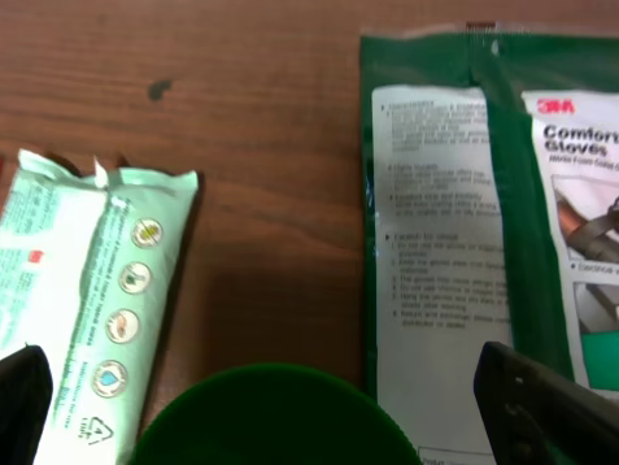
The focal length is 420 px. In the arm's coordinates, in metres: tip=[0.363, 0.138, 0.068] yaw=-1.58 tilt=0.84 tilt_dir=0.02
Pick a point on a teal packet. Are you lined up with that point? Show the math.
Teal packet: at (77, 268)
Spot straight below the gripper: (257, 386)
Offset right in the picture: about -0.071 m
Offset up in the picture: about 0.044 m
Picture right, in the arm's axes = (cos(yaw), sin(yaw)) = (cos(-1.58), sin(-1.58)) = (-0.009, -1.000)
Picture up, in the arm's axes = (-sin(yaw), cos(yaw)) = (1.000, -0.009)
Move = offset right * picture right + offset up * picture up = -0.071 * (-0.009, -1.000) + 0.044 * (1.000, -0.009) = (0.045, 0.071) m
New position = tip + move = (0.363, 0.138) + (0.045, 0.071) = (0.408, 0.209) m
Distance to move = sqrt(0.045^2 + 0.071^2) = 0.084 m
Lined up (within 0.02 m)? 0.084 >= 0.02, so no
